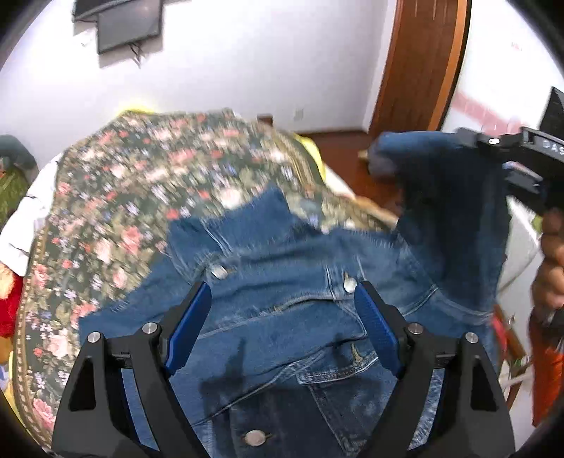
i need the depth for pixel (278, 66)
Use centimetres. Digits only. 125.6
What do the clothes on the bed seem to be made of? denim fabric
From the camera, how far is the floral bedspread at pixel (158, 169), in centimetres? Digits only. 38.6
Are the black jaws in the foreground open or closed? open
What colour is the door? brown
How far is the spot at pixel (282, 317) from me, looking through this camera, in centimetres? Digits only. 22.8
